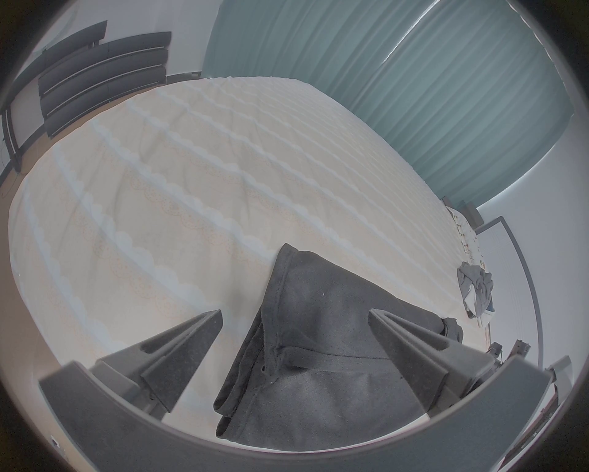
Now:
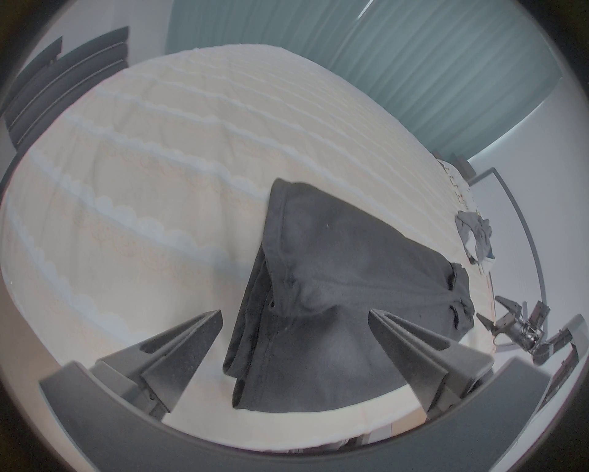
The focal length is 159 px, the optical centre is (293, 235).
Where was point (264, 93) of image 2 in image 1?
[286, 141]
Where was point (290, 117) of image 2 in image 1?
[307, 171]
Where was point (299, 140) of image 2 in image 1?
[312, 199]
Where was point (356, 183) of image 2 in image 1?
[359, 245]
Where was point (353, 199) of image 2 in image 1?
[354, 262]
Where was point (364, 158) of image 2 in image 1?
[372, 216]
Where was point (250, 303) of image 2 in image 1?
[244, 357]
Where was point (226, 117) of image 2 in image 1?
[247, 167]
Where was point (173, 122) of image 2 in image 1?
[196, 165]
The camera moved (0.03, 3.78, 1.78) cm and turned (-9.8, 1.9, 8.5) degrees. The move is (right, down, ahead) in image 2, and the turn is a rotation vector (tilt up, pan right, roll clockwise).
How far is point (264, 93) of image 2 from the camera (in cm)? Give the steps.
Match in image 1: (286, 141)
Lens distortion: too large to triangulate
Depth ≈ 23.9 cm
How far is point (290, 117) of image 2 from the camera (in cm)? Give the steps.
Match in image 1: (307, 171)
Lens distortion: too large to triangulate
Depth ≈ 23.0 cm
